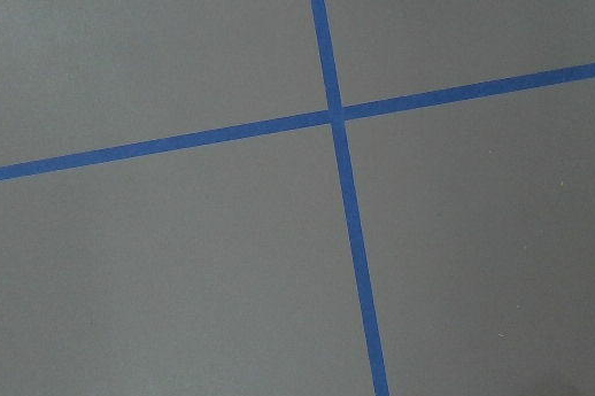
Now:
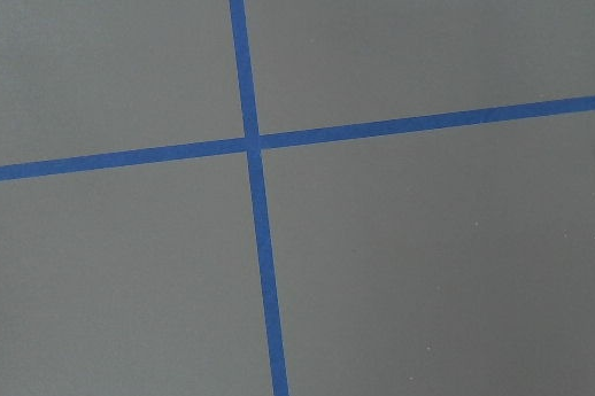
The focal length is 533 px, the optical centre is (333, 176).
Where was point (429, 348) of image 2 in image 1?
[517, 306]
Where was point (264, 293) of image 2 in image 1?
[354, 257]
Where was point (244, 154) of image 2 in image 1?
[328, 126]
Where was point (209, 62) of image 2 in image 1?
[291, 39]
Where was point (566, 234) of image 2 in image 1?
out of view
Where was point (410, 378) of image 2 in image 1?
[499, 335]
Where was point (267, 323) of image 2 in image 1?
[358, 285]
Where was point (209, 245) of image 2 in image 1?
[300, 213]
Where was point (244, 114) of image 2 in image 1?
[326, 87]
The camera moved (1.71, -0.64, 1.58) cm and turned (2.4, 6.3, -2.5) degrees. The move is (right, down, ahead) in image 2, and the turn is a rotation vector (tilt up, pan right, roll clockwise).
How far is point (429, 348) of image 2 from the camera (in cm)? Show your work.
In image 1: (517, 306)
Lens distortion: small
Corrected for the turn = (517, 306) rotated by (-2.4, -6.3, 2.5) degrees = (449, 332)
Shift in x = 449 − 429 = 20 px
Pixels from centre = 449 − 333 = 116 px
Depth = (focal length × move right − pixels from centre × move ahead) ÷ shift = (533 × 1.71 − 116 × 1.58) ÷ 20 = (911.43 − 183.28) ÷ 20 = 728.15 ÷ 20 = 36.4 cm
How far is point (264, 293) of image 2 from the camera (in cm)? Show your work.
In image 1: (354, 257)
Lens distortion: small
Corrected for the turn = (354, 257) rotated by (-2.4, -6.3, 2.5) degrees = (291, 280)
Shift in x = 291 − 264 = 27 px
Pixels from centre = 291 − 333 = -42 px
Depth = (focal length × move right − pixels from centre × move ahead) ÷ shift = (533 × 1.71 − (-42) × 1.58) ÷ 27 = (911.43 − (-66.36)) ÷ 27 = 977.79 ÷ 27 = 36.2 cm
